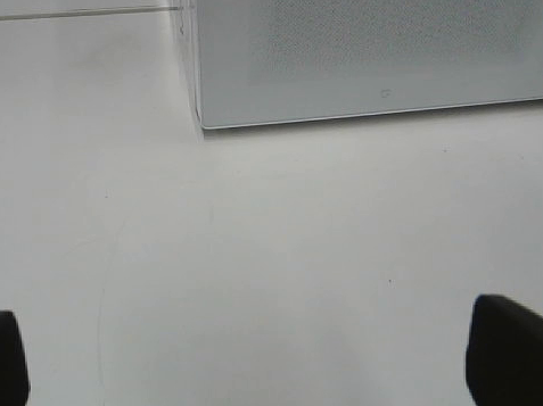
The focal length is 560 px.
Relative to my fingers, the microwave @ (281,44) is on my right.
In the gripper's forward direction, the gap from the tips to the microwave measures 385 mm.
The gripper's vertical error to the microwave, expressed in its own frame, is 42 mm up.
